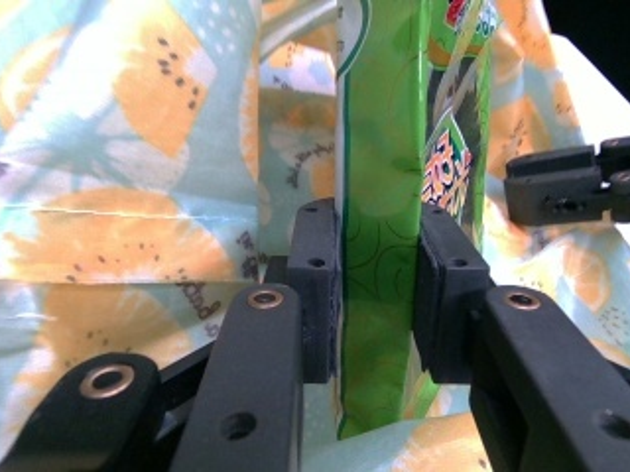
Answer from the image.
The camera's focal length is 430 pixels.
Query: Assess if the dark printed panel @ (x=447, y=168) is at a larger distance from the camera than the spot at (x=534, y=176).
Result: No.
